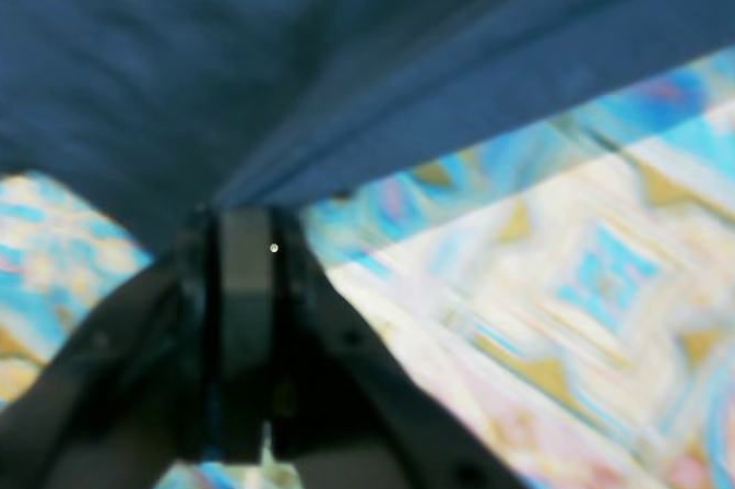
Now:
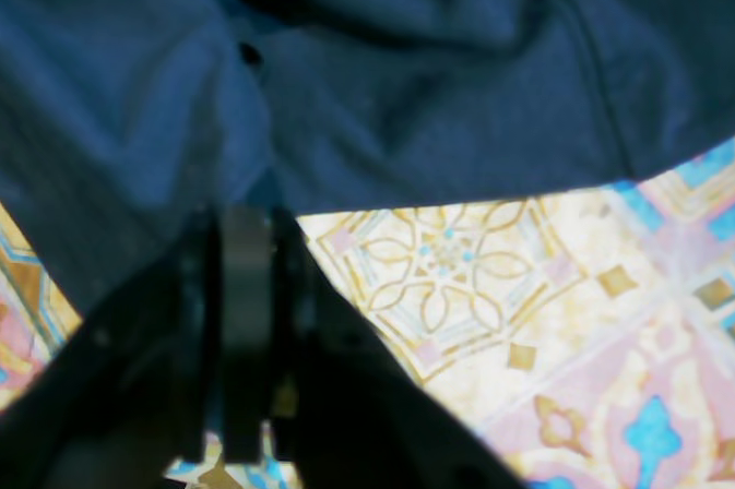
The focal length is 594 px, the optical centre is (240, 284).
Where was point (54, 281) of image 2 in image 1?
out of view
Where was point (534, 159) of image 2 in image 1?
hidden
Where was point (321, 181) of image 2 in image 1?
hidden
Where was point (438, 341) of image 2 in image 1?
hidden
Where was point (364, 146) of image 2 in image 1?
hidden
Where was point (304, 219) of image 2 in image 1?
hidden
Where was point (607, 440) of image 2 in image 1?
hidden
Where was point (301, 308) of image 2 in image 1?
on the gripper
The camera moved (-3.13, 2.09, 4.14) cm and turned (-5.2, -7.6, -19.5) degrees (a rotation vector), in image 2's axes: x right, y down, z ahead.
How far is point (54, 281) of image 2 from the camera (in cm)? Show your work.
Same point in image 1: out of view, so can't triangulate
Depth by eye ~ 22.1 cm
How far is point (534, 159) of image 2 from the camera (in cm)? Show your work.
Same point in image 1: hidden, so can't triangulate
Depth by eye ~ 16.9 cm
